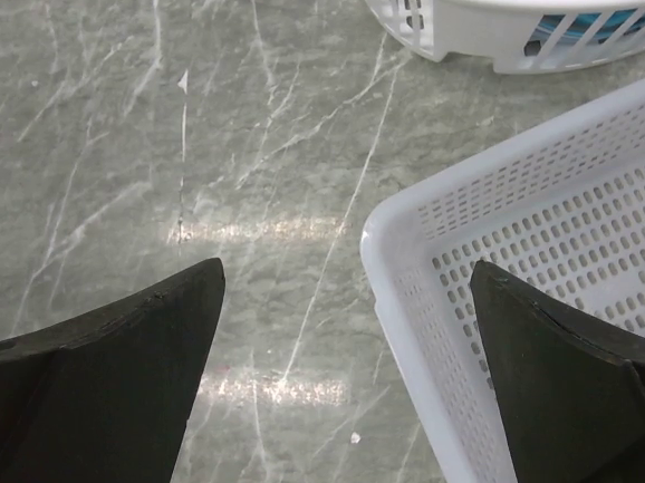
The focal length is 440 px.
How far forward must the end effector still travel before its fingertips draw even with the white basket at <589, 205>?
Around 6.7 inches to go.

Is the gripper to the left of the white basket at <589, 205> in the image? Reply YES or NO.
YES

